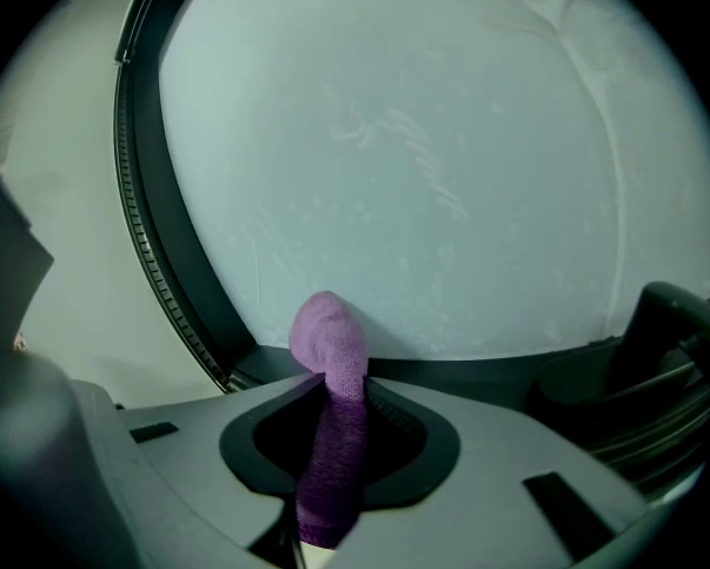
Of the spot at pixel (363,134) and the spot at pixel (320,330), the camera is farther from the spot at pixel (320,330).
Looking through the camera, the purple cloth at (326,333) is about twelve centimetres away.
The camera depth at the spot at pixel (499,317) is nine centimetres.
